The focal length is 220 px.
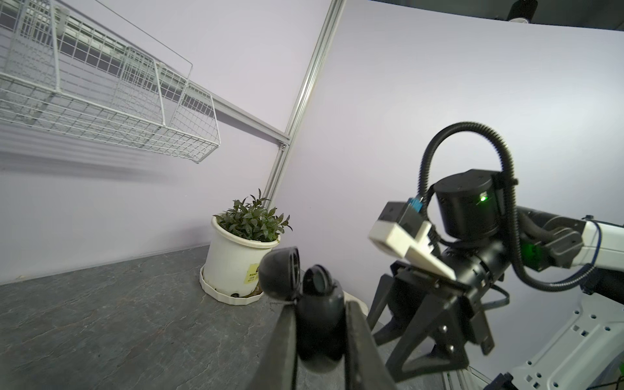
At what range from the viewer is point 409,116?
0.72 m

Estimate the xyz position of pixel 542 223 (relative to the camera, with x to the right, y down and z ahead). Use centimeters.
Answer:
(24.4, 3.1, 23.3)

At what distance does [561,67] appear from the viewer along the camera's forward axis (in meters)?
0.59

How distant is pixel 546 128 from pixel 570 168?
0.12 metres

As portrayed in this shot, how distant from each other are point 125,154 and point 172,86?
6.39 inches

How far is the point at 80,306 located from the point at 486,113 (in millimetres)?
1008

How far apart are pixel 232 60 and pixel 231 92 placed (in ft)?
0.23

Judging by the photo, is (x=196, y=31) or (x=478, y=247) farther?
(x=196, y=31)

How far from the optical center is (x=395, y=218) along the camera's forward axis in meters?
0.19

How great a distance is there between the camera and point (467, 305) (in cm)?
17.9

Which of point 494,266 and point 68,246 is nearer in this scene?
point 494,266

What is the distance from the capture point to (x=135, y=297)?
1.314 feet

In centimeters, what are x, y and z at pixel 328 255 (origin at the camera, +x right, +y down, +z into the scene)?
(5.1, 21.7, 79.8)

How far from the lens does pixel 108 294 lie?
0.39 meters

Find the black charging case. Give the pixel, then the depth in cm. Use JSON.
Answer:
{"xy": [317, 324], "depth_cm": 8.0}

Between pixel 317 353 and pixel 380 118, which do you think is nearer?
pixel 317 353

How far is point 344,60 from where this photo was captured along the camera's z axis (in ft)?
2.69

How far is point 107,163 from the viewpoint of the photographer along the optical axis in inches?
16.81
